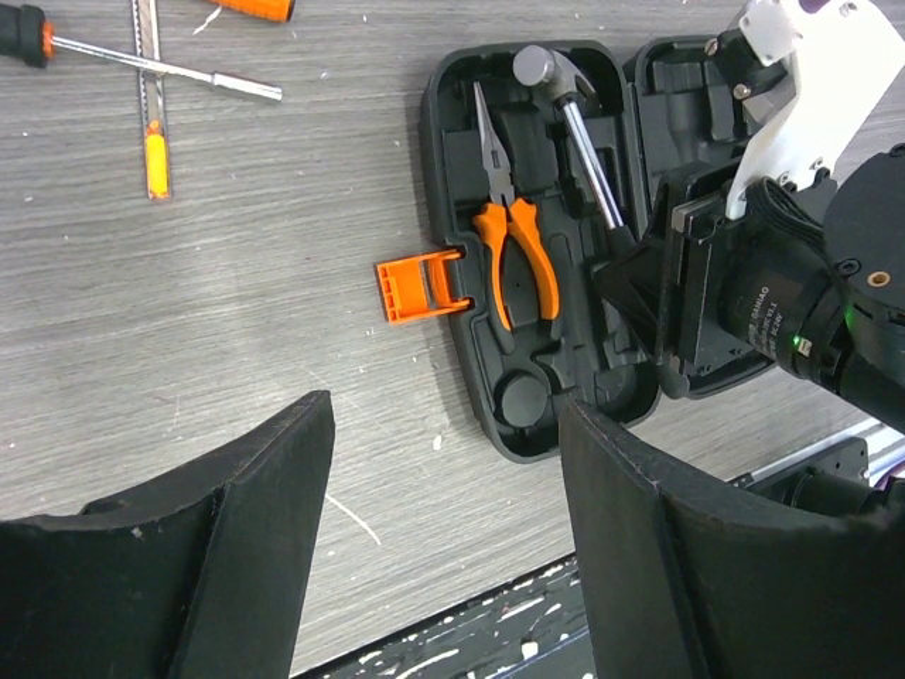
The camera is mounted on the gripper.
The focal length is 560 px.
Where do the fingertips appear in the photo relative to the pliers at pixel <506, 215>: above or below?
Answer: below
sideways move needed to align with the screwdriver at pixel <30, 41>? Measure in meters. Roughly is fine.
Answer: left 0.18 m
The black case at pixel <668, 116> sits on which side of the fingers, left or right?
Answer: right
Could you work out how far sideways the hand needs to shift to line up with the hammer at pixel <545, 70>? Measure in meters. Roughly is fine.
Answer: right 0.05 m
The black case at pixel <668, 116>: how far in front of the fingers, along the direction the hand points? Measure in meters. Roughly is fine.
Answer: 0.30 m
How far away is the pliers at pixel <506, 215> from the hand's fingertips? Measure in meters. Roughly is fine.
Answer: 0.22 m
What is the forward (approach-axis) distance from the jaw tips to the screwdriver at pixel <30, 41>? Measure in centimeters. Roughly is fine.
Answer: 17 cm
